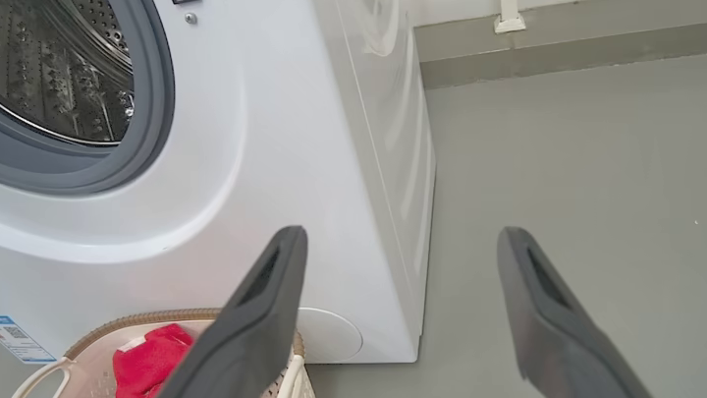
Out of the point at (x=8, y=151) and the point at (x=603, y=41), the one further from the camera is the point at (x=603, y=41).
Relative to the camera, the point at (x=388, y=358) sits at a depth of 56.6cm.
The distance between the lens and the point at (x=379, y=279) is 48.1cm.
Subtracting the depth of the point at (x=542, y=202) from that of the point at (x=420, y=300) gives -12.5cm.
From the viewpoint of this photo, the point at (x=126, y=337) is 57.8cm away.
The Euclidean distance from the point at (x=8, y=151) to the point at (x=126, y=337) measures 23.6cm.
